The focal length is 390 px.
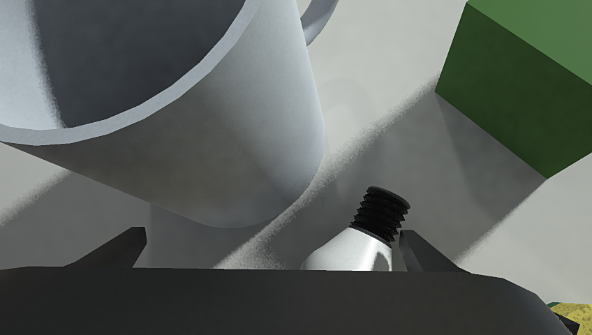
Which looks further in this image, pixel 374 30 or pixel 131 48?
pixel 374 30

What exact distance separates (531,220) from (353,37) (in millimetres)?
108

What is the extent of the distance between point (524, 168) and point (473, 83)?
0.041 metres

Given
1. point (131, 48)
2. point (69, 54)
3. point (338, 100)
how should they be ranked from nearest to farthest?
point (69, 54), point (131, 48), point (338, 100)

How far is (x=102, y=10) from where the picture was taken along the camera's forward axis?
0.432ft

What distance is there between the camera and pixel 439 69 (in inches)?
6.73

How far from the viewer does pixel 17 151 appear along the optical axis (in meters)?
0.195

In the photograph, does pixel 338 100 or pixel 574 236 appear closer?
pixel 574 236

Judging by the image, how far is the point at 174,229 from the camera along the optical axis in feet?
0.555

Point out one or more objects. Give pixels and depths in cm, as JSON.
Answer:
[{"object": "bulb", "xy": [364, 236], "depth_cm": 13.0}, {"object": "cube", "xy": [526, 77], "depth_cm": 11.9}, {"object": "mug", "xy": [188, 133], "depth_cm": 7.9}]

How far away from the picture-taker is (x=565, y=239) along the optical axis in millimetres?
143

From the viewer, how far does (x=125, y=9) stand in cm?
13.7

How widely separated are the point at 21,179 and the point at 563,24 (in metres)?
0.228

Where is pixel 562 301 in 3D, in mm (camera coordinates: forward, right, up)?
(137, 94, -47)

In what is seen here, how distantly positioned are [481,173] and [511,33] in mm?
61

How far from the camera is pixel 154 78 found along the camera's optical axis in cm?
16.9

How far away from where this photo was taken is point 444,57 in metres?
0.172

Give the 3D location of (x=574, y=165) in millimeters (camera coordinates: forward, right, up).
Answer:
(150, 107, 1)
